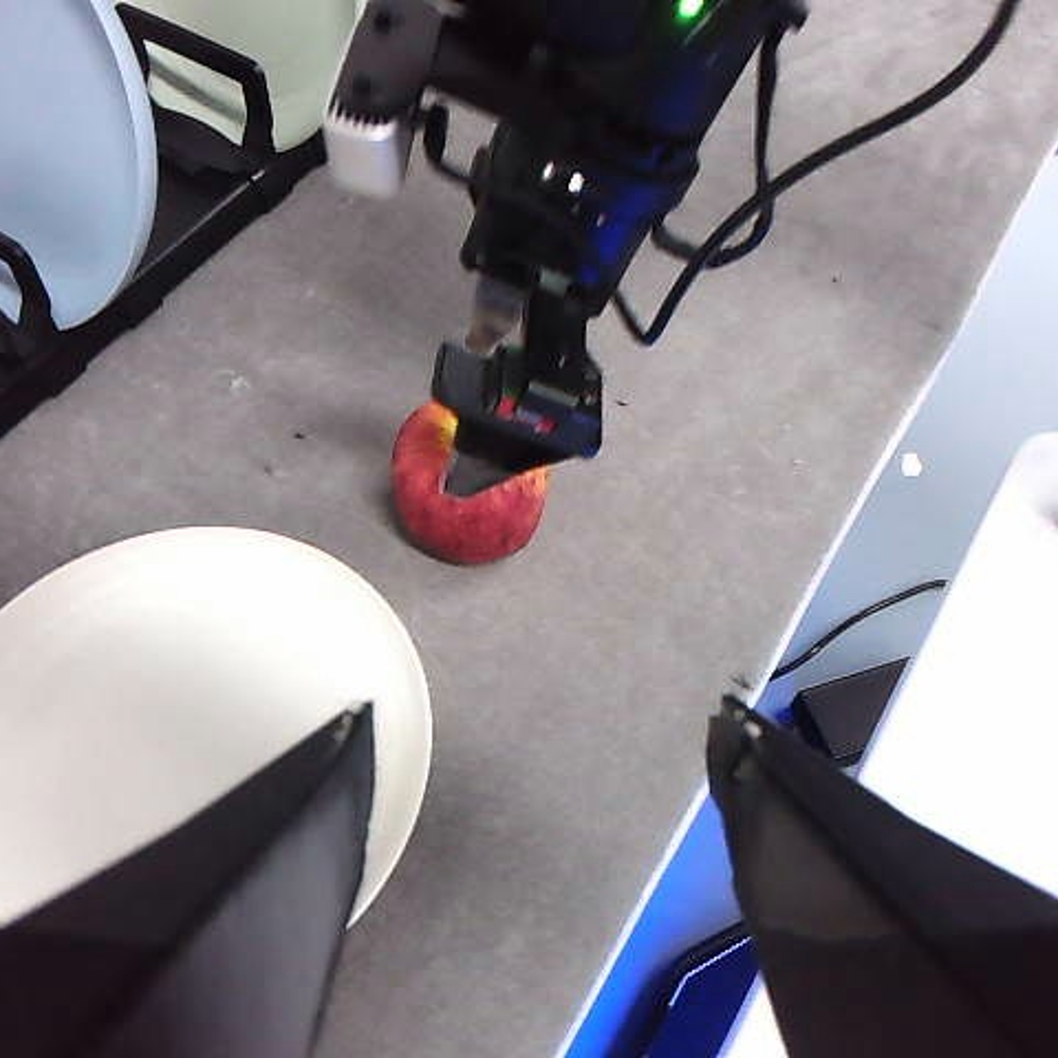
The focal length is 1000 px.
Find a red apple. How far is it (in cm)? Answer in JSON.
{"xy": [481, 527], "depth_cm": 43.6}
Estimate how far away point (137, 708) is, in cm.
42.3
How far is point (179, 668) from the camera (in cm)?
43.2
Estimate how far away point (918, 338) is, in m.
0.555
